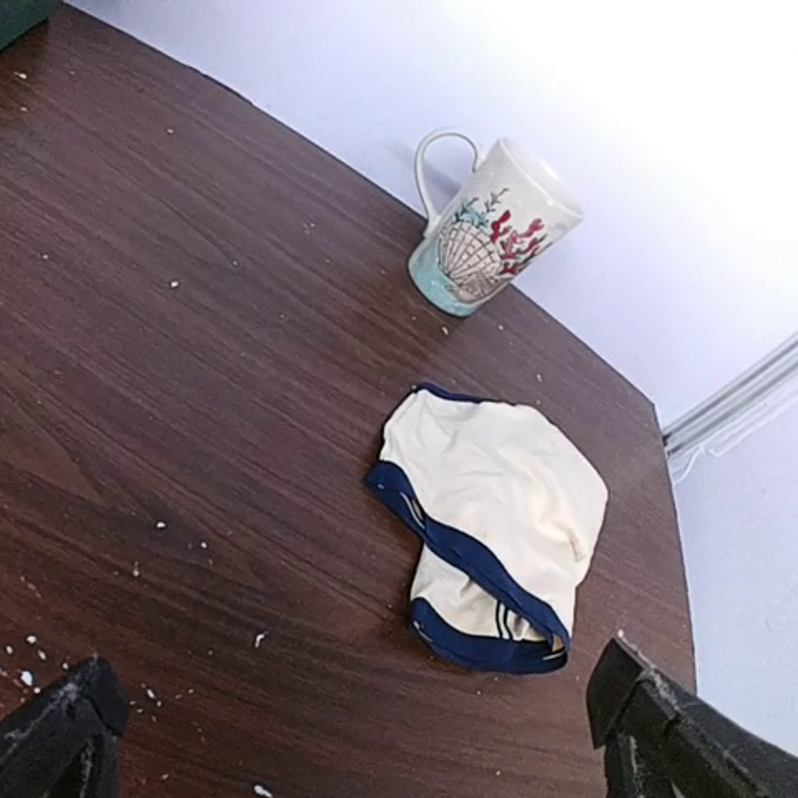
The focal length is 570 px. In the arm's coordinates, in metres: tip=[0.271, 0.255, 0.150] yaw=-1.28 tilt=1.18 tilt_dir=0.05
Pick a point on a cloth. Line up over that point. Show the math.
Cloth: pixel (499, 494)
Where the gripper would land: (177, 739)
Gap right in the picture ≈ 0.176 m
Gap up in the picture ≈ 0.155 m
Picture right, in the arm's axes = (cos(yaw), sin(yaw)) = (cos(-1.28), sin(-1.28)) = (0.287, -0.958)
Picture up, in the arm's axes = (-sin(yaw), cos(yaw)) = (0.958, 0.287)
Move = gap right × picture right + gap up × picture up = 0.176 × (0.287, -0.958) + 0.155 × (0.958, 0.287) = (0.199, -0.124) m
Target = tip + move = (0.271, 0.255) + (0.199, -0.124) = (0.470, 0.131) m
Distance to move = √(0.199² + (-0.124)²) = 0.234 m
Lined up already (within 0.02 m)? 0.234 ≥ 0.02, so no
